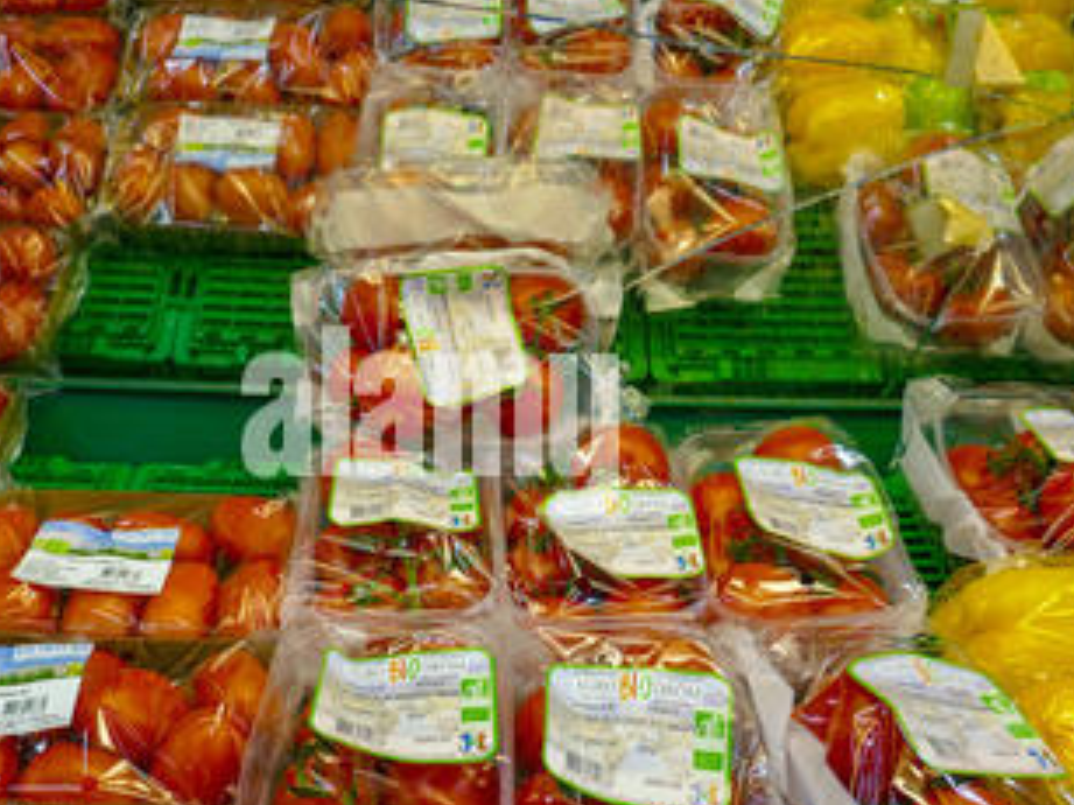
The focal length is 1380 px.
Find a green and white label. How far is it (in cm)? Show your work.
Position in the image: (956, 719)
Edge pixels: (855, 663), (1061, 775)
Size in the image = sqrt((1061 - 855)^2 + (775 - 663)^2) = 234 px
Real size ≈ 9.9 cm
Depth = focal length * real size / size in the image = 1380 * 9.9 / 234 = 58.4 cm
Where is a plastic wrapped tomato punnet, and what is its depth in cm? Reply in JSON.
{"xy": [40, 722], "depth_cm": 61.6}
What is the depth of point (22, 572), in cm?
68.6
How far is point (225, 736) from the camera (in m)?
0.613
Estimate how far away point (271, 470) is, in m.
0.813
